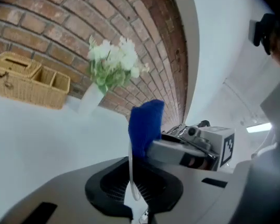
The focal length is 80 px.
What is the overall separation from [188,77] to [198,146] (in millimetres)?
797

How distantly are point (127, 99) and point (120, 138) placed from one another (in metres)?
0.28

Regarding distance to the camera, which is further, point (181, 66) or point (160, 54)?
point (181, 66)

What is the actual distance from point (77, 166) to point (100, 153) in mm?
104

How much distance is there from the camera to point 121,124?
0.54 metres

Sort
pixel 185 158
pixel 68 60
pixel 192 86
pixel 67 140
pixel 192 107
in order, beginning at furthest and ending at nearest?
pixel 192 107
pixel 192 86
pixel 68 60
pixel 67 140
pixel 185 158

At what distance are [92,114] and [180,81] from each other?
84.2 cm

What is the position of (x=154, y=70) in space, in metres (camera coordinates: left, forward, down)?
(-0.099, 0.497, -0.280)

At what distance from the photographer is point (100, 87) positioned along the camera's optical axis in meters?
0.20

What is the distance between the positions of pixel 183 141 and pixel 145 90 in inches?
19.95

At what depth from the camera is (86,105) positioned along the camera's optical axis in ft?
0.91

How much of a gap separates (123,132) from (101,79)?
14.90 inches

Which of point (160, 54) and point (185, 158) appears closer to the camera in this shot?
point (185, 158)

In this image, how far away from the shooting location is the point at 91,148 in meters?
0.24

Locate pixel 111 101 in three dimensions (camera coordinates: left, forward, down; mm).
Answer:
(188, 503, -72)

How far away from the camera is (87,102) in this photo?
10.64 inches

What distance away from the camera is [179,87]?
849 millimetres

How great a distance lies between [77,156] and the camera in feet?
0.59

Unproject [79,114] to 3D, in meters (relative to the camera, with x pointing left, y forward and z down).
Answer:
(0.265, 0.287, 0.005)

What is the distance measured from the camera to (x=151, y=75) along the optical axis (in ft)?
1.71

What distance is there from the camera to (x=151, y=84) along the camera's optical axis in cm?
58.6

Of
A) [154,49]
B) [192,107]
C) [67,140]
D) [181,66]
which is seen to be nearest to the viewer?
[67,140]

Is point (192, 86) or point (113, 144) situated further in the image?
point (192, 86)
